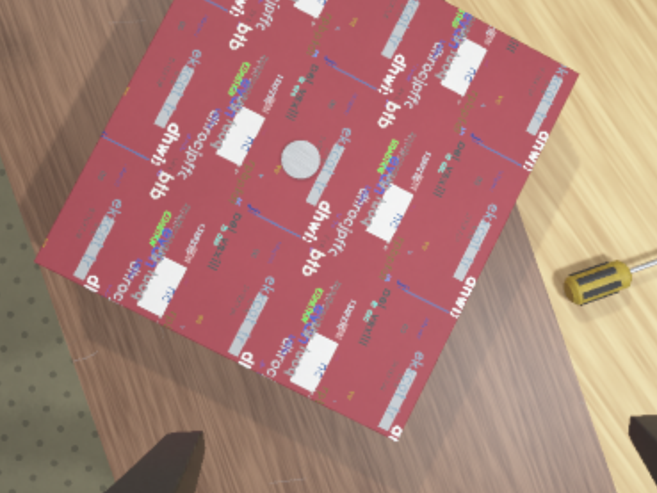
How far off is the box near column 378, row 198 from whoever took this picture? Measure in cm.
37.9cm
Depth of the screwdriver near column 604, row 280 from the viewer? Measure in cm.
42.5cm
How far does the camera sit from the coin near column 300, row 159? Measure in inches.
14.7in
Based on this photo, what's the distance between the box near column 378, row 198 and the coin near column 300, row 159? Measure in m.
0.051m
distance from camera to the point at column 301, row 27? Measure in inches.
14.8in
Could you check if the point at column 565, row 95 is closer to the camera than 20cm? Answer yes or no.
No
